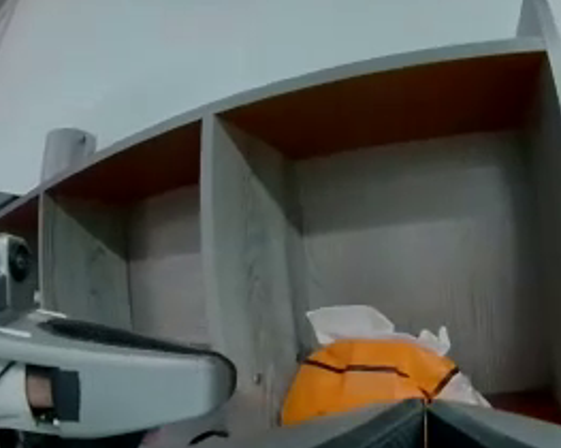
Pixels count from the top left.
1. Can you tell if pixel [267, 402] is closer to the camera than pixel [161, 205]?
Yep.
2. What is the Euclidean distance between pixel [393, 137] and pixel [542, 146]? A rough figure will do. Say it as you would aloud.
One hundred forty-eight millimetres.
3. Give me the range from the camera to pixel [542, 146]. A rough figure will do. Say it as you would aloud.
One hundred seventy-eight millimetres.
4. I need the actual distance from pixel [323, 80] to pixel [267, 402], not the on-screen one. A rough figure will do. Say it as you would aloud.
Two hundred fifty millimetres.
5. Let me know the depth of pixel [289, 372]. A rough figure will do. Say it as you would aloud.
Two hundred ninety-six millimetres.
6. Farther one, pixel [297, 378] or pixel [393, 137]?
Pixel [393, 137].
7. how far is pixel [161, 205] from pixel [297, 378] in real life
A rough figure will do. Say it as you would aloud.
Three hundred twenty-three millimetres.
